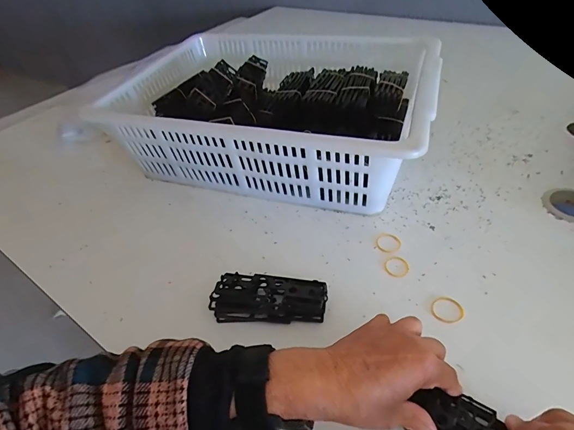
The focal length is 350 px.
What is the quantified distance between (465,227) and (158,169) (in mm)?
479

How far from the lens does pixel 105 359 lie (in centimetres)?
26.8

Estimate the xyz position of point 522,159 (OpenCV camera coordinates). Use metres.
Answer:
(0.379, -0.089, 0.570)

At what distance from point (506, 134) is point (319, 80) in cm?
34.3

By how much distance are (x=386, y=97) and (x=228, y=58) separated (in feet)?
1.293

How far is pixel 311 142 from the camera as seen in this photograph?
0.424 metres

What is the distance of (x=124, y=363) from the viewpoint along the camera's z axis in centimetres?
25.9

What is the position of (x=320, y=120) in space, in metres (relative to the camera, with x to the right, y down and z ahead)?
(0.053, -0.151, 0.569)

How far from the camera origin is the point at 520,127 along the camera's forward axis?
637 millimetres

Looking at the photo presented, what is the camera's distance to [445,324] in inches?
14.80

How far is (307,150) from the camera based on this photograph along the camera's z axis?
0.437 meters

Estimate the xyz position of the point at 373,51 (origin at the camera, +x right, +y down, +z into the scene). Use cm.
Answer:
(16.6, -31.3, 67.6)

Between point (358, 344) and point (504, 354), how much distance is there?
178 mm

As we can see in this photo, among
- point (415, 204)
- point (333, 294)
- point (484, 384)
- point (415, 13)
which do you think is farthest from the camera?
point (415, 13)

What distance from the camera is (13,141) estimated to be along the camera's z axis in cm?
85.4

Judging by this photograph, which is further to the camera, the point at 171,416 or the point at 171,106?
the point at 171,106

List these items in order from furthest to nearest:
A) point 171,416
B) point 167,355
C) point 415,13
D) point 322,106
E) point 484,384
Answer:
point 415,13 > point 322,106 > point 484,384 > point 167,355 > point 171,416

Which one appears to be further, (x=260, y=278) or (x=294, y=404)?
(x=260, y=278)

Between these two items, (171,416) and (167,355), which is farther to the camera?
(167,355)

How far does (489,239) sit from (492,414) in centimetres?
22.9

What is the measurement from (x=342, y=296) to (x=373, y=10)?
1301 millimetres

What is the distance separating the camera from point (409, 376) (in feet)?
0.825

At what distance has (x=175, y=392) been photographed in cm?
23.6
